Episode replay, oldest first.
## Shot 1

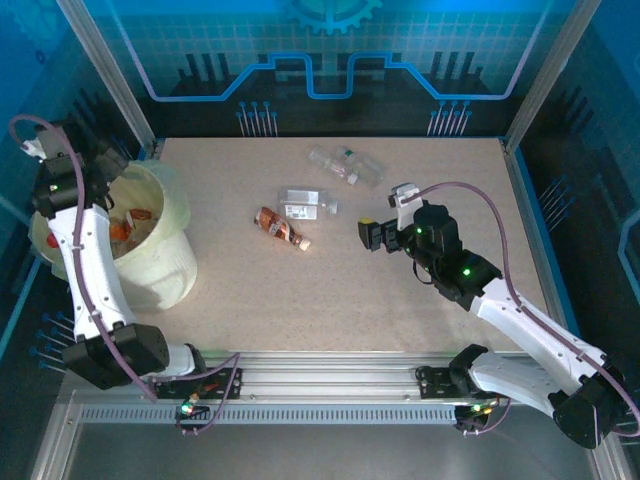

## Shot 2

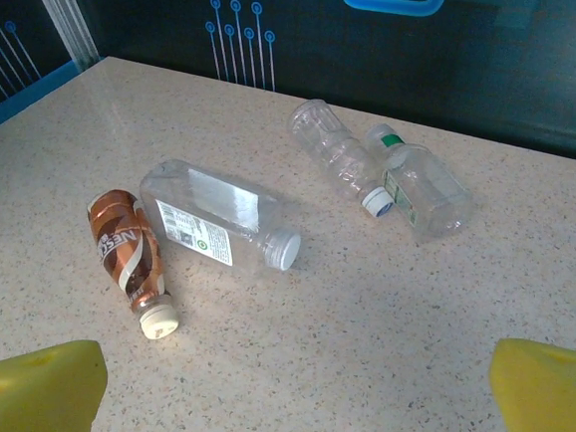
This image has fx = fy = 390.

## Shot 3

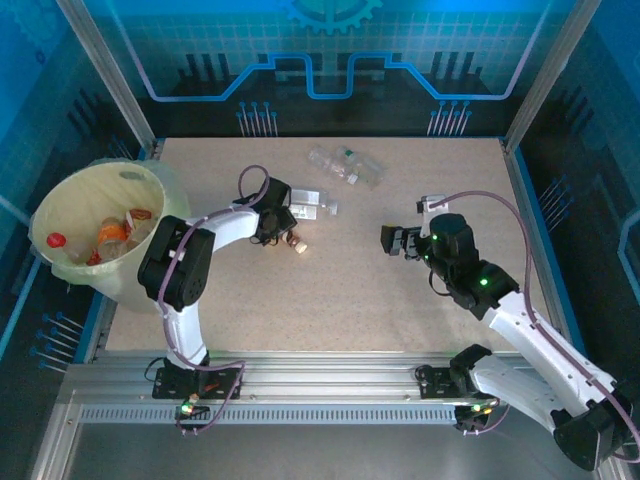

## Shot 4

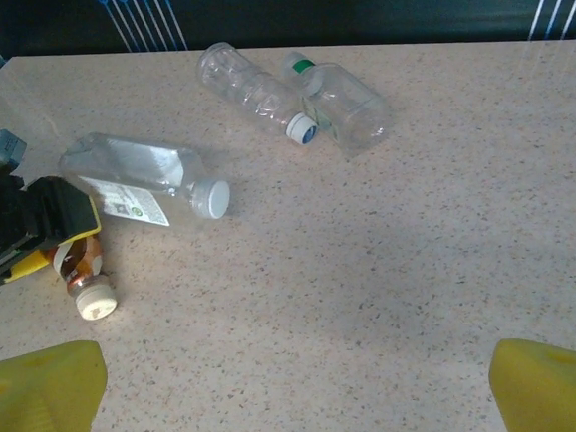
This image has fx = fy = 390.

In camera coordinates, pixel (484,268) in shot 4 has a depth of 32.8 cm.
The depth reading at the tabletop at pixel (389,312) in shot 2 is 37.2 cm.
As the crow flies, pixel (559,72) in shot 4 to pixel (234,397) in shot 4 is 49.0 cm.
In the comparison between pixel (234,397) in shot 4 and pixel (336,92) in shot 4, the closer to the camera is pixel (234,397) in shot 4.
